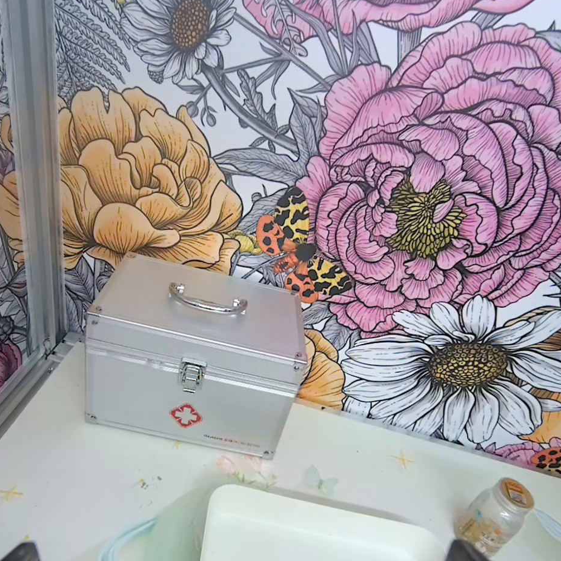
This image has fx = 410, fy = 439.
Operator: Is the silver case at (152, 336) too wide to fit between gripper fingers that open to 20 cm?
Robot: yes
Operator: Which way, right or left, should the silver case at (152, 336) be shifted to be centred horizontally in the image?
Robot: right
